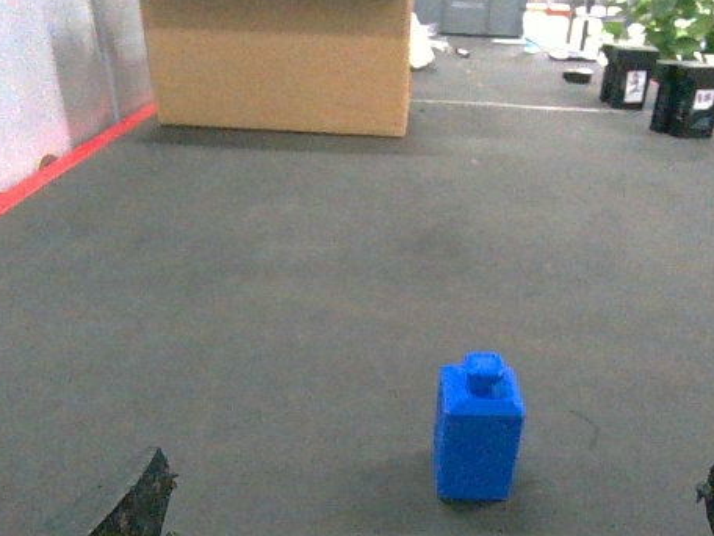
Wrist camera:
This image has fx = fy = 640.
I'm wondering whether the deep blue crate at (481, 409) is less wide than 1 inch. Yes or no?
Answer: No.
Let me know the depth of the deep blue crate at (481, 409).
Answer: 14.1 inches.
